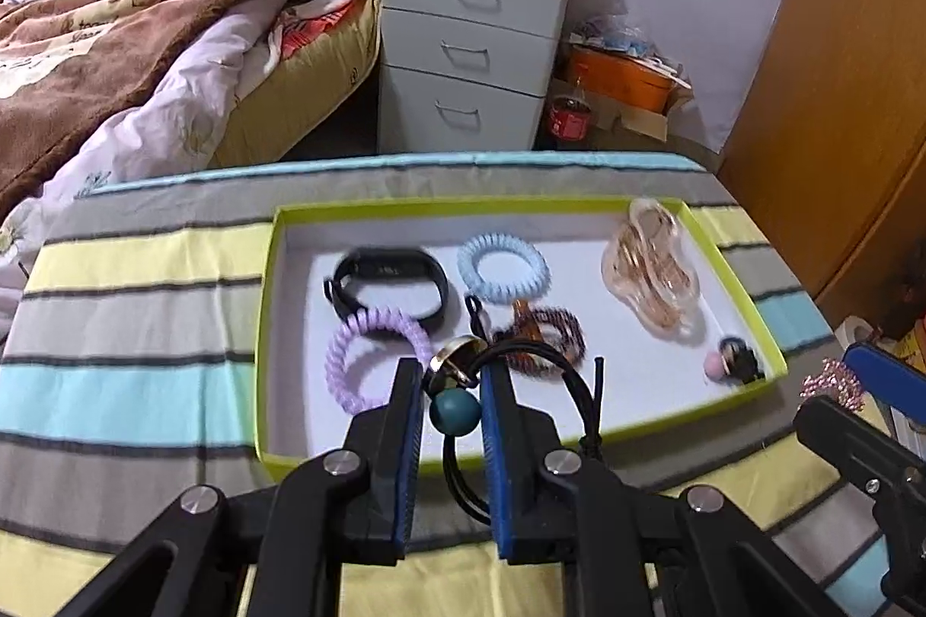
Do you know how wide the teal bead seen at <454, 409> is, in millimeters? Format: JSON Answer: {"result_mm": 13}
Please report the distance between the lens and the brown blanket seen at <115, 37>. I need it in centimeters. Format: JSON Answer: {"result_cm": 63.4}
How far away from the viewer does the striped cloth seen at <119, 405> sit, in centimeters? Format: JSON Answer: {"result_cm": 18.6}
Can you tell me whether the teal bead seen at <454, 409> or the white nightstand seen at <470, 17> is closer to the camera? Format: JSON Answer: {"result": "teal bead"}
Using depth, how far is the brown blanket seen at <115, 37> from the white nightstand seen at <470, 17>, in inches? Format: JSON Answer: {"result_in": 27.9}
